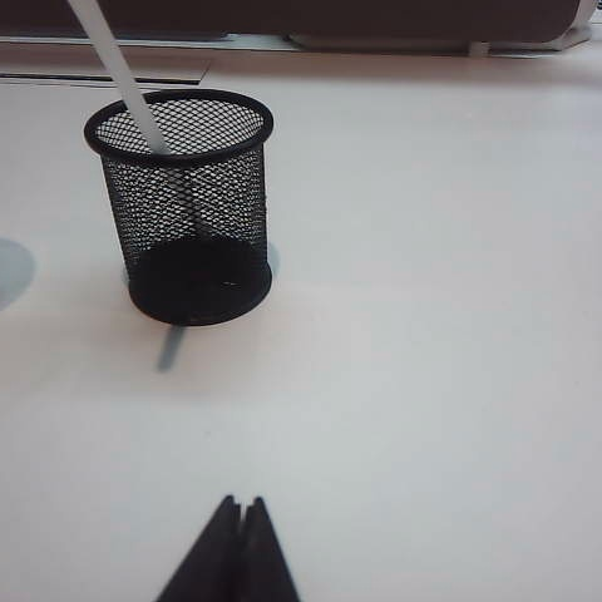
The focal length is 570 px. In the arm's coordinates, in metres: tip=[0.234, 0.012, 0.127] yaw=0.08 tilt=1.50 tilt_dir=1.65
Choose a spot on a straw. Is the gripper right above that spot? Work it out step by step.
Straw: pixel (113, 57)
Spot straight below the gripper: below the image
Offset right in the image ≈ -0.058 m
Offset up in the image ≈ 0.150 m
Image right, in the arm's axes = (cos(yaw), sin(yaw)) = (cos(0.08), sin(0.08)) = (0.997, 0.080)
Image up, in the arm's axes = (-sin(yaw), cos(yaw)) = (-0.080, 0.997)
Move = offset right · image right + offset up · image up = -0.058 · (0.997, 0.080) + 0.150 · (-0.080, 0.997) = (-0.070, 0.145) m
Target = tip + move = (0.234, 0.012) + (-0.070, 0.145) = (0.164, 0.157) m
Distance to move = √((-0.070)² + 0.145²) = 0.161 m
Lined up (within 0.02 m)? 0.161 ≥ 0.02, so no
